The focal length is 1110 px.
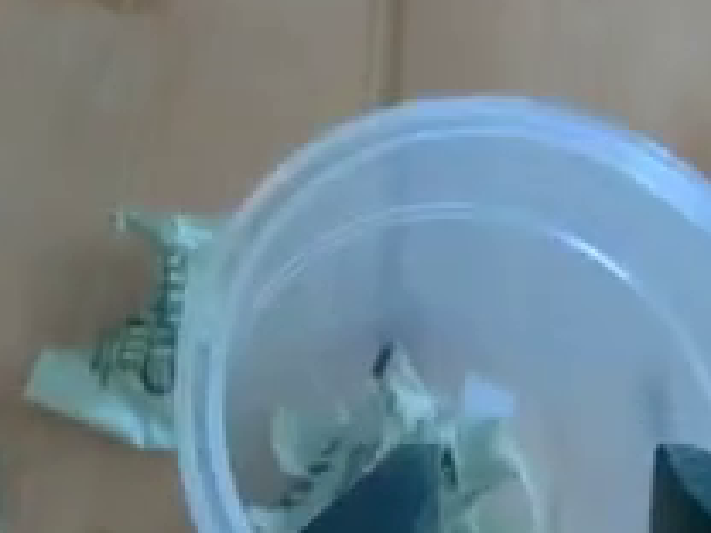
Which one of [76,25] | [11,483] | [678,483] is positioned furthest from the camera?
[76,25]

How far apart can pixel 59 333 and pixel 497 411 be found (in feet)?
0.31

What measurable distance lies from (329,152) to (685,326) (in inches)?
2.93

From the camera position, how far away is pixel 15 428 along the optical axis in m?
0.23

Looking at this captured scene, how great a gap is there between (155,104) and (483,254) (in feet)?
0.33

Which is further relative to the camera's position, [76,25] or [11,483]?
[76,25]

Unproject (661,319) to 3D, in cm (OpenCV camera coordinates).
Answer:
(5.7, 1.0, 20.4)

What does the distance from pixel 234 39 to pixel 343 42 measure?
0.03 meters

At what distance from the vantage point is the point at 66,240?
25.1cm

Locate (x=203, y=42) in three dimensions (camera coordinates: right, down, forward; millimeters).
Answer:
(-36, -55, 281)

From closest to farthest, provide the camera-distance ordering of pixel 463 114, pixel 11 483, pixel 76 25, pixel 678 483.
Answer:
pixel 678 483, pixel 463 114, pixel 11 483, pixel 76 25

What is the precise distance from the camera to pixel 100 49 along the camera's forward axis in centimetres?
27.4

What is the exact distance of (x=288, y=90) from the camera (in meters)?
0.28

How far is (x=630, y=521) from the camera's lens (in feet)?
0.80

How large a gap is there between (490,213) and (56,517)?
0.10 meters

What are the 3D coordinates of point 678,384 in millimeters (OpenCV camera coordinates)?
(61, 22, 204)

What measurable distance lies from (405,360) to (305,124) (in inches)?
3.02

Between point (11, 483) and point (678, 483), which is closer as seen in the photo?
point (678, 483)

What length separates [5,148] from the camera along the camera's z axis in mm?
257

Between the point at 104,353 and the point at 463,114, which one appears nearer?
the point at 463,114

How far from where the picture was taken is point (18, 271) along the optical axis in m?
0.24

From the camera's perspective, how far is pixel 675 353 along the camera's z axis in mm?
204

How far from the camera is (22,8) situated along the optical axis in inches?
10.81
